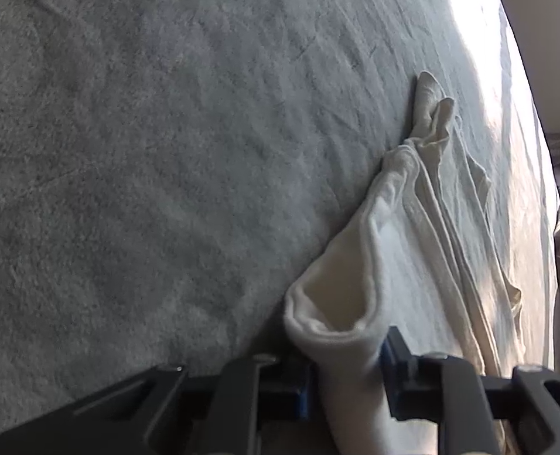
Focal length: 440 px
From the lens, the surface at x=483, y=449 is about 62 millimeters away.
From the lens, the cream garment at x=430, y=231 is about 243 millimeters away.
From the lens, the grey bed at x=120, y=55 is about 113 millimeters away.
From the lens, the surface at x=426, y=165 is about 254 millimeters away.
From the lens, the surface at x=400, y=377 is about 106 millimeters away.
